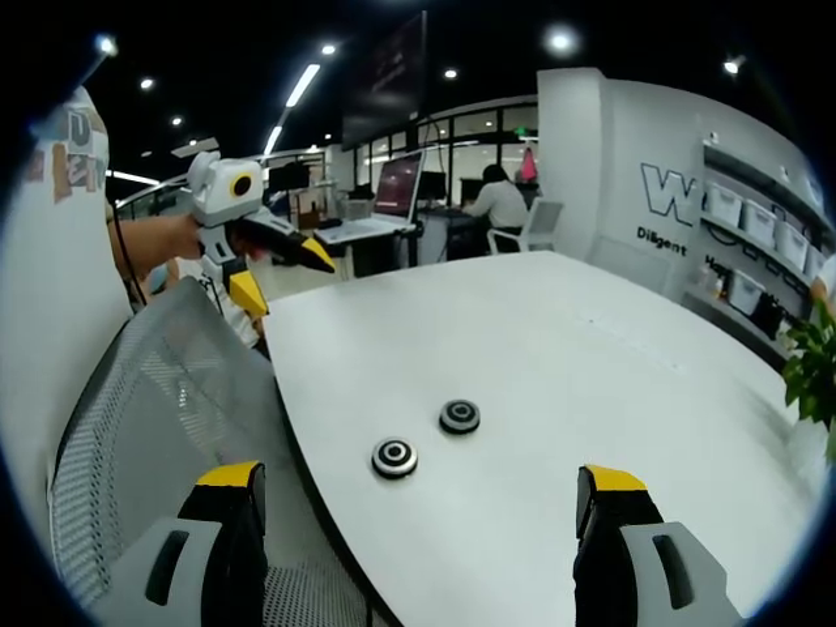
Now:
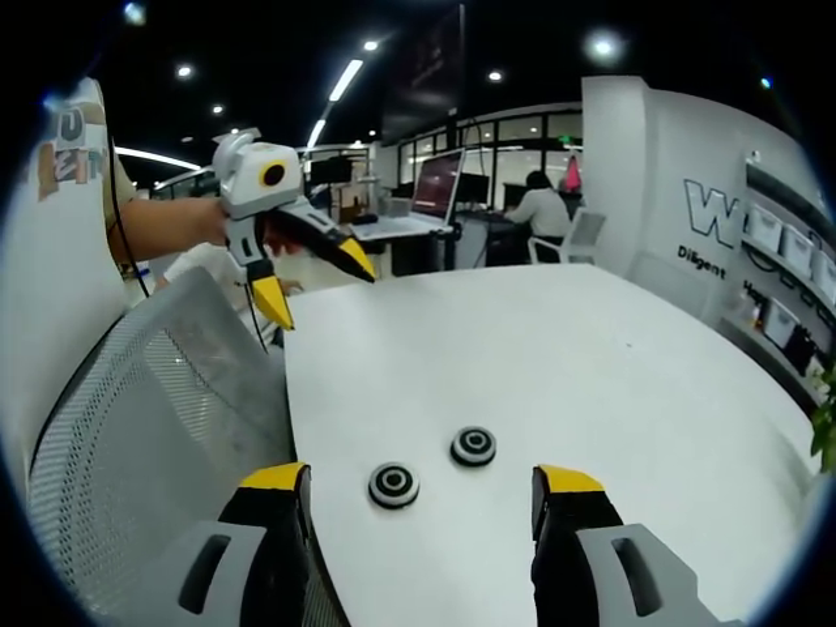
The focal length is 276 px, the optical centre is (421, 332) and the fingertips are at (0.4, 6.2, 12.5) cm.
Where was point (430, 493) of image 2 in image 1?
[426, 461]
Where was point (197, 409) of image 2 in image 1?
[197, 414]
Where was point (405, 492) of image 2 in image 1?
[405, 462]
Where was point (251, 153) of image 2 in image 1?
[222, 167]
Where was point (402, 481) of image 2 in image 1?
[402, 452]
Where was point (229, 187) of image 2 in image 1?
[202, 198]
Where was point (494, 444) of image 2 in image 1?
[478, 413]
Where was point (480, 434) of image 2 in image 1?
[464, 405]
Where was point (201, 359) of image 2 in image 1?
[196, 367]
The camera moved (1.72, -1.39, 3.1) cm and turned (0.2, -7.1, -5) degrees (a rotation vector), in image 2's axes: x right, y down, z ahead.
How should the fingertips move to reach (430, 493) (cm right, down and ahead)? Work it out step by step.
In image 1: (426, 461)
Lens distortion: too large to triangulate
Depth ≈ 21.5 cm
Right of the camera ≈ 0.8 cm
Down from the camera ≈ 14.2 cm
Offset = (right, down, depth) − fingertips = (0.8, 14.2, 21.5) − (0.4, 6.2, 12.5) = (0.4, 8.0, 9.0) cm
Would the fingertips close on that exact spot? no
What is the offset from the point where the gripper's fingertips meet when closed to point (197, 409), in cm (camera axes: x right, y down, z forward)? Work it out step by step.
In image 1: (197, 414)
Lens distortion: too large to triangulate
Depth ≈ 19.1 cm
Right of the camera ≈ -21.2 cm
Down from the camera ≈ 7.3 cm
Offset = (right, down, depth) − fingertips = (-21.2, 7.3, 19.1) − (0.4, 6.2, 12.5) = (-21.6, 1.1, 6.6) cm
Would the fingertips close on that exact spot? no
